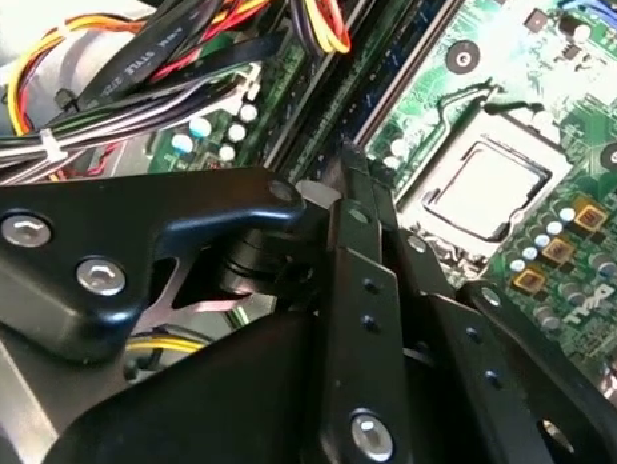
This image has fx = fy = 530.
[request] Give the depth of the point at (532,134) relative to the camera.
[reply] 191 mm
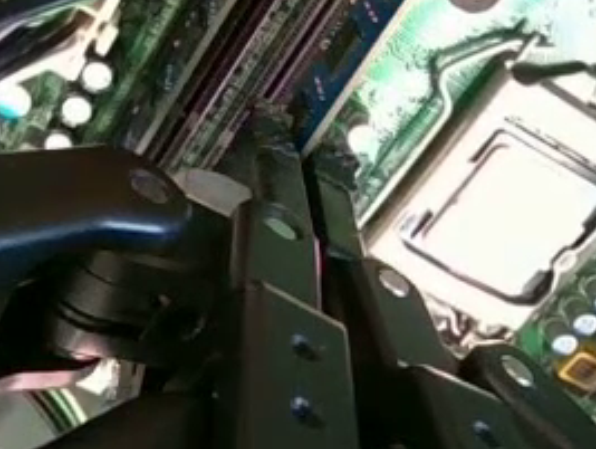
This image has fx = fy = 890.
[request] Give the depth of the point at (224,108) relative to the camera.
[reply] 182 mm
